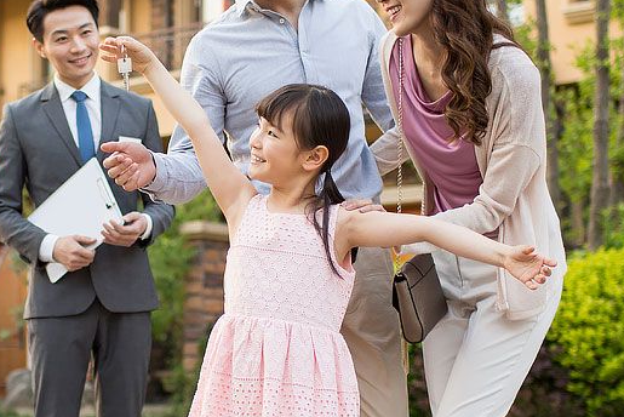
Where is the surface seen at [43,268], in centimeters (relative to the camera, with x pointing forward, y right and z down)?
(460, -103, 23)

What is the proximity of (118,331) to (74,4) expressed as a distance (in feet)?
4.15

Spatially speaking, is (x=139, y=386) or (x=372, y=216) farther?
(x=139, y=386)

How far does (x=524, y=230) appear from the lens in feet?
11.2

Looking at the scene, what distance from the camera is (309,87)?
10.9 ft

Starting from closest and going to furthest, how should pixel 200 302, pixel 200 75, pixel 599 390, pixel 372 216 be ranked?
pixel 372 216 → pixel 200 75 → pixel 599 390 → pixel 200 302

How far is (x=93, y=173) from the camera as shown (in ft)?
15.2

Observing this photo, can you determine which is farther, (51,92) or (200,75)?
(51,92)

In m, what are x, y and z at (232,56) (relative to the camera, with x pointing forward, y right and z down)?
(3.79, -0.25, -0.47)

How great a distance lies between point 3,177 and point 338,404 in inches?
84.4

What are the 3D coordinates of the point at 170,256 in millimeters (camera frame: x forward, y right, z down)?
(14470, -1693, 571)

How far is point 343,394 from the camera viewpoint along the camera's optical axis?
10.7 feet

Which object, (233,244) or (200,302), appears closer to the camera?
(233,244)

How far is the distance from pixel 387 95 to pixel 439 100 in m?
0.45

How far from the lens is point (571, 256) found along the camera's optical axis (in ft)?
30.2

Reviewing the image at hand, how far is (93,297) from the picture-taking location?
15.1 feet

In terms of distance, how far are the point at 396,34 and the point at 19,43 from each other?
18.9m

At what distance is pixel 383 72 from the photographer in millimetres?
3715

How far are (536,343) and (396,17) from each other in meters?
0.98

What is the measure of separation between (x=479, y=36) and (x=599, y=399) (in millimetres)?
5376

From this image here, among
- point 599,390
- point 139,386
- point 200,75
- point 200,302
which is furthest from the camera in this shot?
point 200,302

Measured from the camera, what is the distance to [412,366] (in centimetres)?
854

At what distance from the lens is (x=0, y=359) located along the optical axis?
2026 centimetres
